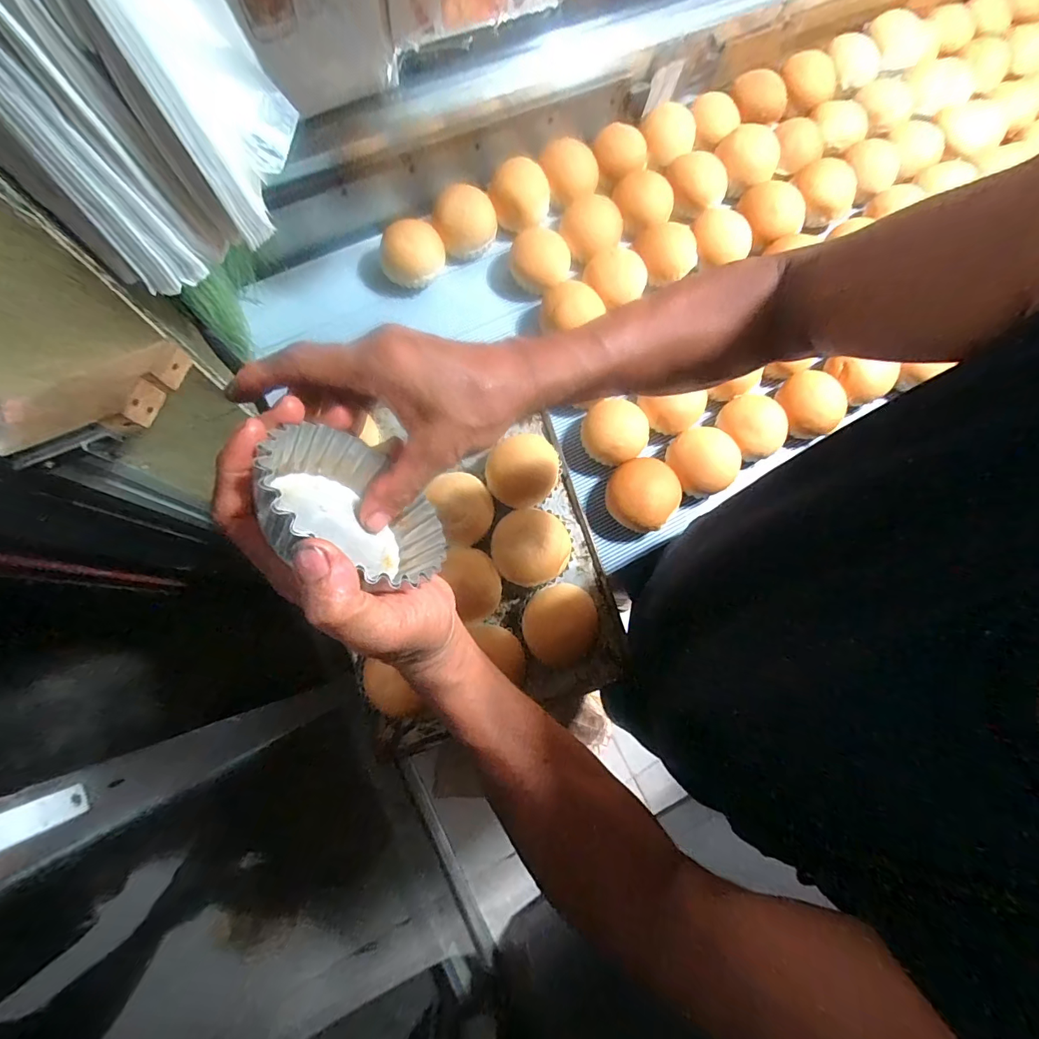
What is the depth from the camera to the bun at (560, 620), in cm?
56.8
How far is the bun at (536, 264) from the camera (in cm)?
66.3
